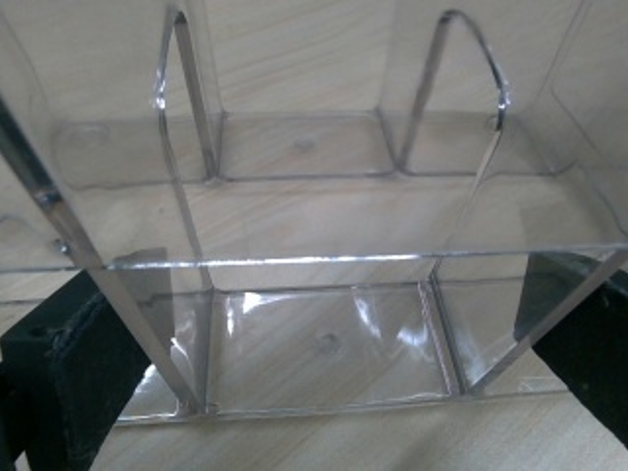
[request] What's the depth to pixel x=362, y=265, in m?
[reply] 0.164 m
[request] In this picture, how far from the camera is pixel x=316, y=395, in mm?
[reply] 132 mm
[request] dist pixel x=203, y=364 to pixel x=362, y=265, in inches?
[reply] 2.7 in
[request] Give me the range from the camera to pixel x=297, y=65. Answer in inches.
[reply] 10.0 in
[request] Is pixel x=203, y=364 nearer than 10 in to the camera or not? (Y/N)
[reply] Y
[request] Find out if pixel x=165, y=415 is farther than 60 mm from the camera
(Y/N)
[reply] Y
